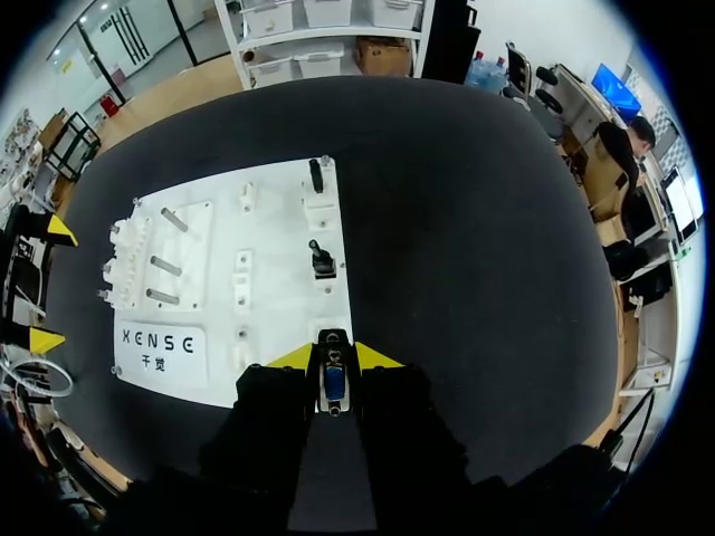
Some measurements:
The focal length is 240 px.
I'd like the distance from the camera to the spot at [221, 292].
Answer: It's 199mm away.
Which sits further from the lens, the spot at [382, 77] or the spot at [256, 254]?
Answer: The spot at [382, 77] is the more distant one.
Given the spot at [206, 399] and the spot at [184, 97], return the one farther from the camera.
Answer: The spot at [184, 97] lies farther out.
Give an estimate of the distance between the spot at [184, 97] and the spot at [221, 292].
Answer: 2370mm or so.
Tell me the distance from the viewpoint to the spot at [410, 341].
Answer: Looks like 187mm.
